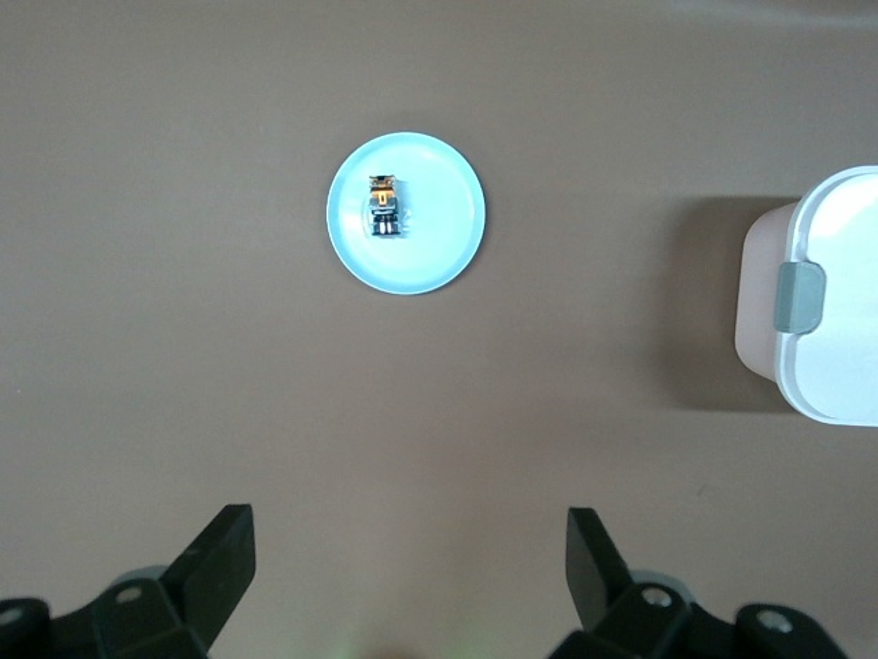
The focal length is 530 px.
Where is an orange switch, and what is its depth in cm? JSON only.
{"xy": [384, 206], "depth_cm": 59.4}
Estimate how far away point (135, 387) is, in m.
0.672
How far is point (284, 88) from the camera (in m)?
0.622
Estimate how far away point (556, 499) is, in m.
0.672
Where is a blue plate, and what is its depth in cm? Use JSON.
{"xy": [446, 247], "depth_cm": 63.1}
